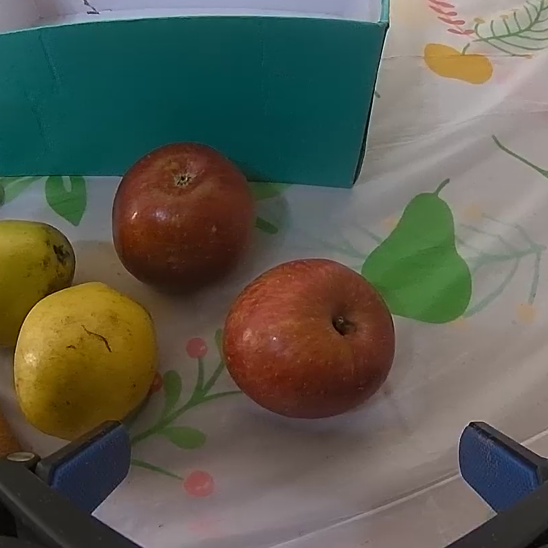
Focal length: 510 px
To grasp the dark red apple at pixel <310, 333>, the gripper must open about 2.7 in.
